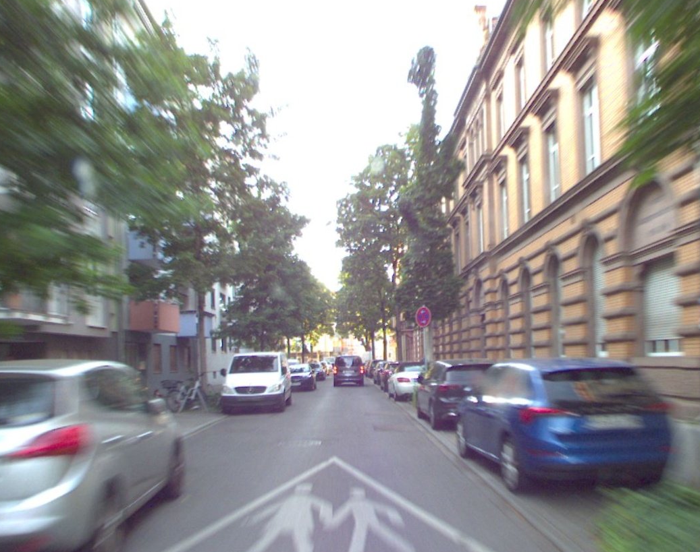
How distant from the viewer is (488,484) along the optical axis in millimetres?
7578

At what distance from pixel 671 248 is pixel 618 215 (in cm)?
219

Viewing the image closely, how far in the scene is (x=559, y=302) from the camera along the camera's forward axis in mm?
19721

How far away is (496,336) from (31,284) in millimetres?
22414

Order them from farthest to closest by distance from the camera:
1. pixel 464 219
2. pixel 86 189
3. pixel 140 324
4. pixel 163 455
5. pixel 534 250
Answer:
1. pixel 464 219
2. pixel 140 324
3. pixel 534 250
4. pixel 163 455
5. pixel 86 189

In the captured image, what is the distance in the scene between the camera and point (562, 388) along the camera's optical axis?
6.69 meters

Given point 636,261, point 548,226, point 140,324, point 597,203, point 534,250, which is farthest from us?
point 140,324

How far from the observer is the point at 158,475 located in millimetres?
6408

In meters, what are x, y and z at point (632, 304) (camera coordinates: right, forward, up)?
(6.61, 15.46, -0.73)

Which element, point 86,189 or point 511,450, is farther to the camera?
point 511,450

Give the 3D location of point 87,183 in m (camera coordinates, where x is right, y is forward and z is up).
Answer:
(-2.51, 6.34, 0.84)

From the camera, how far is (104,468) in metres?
4.66

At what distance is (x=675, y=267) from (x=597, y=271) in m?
5.13

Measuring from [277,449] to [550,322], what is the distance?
13057 millimetres

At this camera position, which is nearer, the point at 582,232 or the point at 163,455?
the point at 163,455

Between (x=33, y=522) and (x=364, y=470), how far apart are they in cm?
511

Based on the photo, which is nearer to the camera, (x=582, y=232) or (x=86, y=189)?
(x=86, y=189)

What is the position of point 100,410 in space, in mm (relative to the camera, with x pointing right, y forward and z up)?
(-1999, 5127, -1073)

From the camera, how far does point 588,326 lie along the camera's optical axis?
18.0 meters

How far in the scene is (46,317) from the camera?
606 inches

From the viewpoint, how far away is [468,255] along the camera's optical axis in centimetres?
3592

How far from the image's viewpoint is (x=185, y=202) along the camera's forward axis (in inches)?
272

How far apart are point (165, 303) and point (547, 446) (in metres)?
21.6
